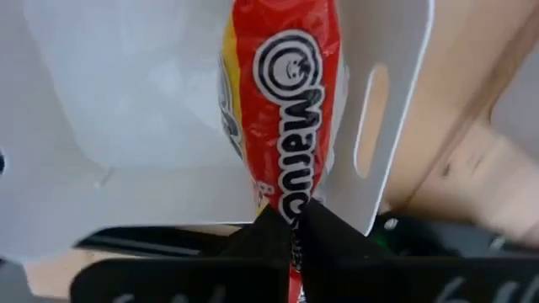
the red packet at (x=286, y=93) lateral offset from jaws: left: 6 millimetres
